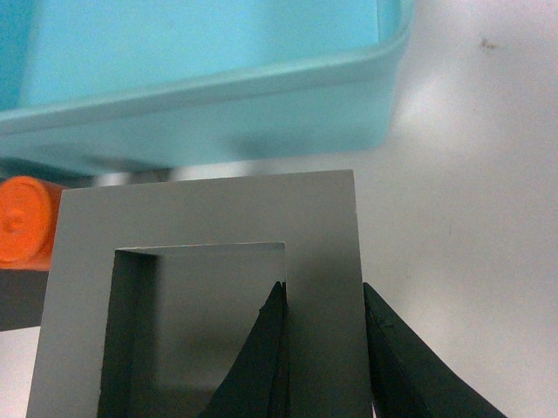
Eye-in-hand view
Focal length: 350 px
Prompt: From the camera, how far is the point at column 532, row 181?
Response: 0.184m.

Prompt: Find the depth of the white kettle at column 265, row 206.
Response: Not in this picture.

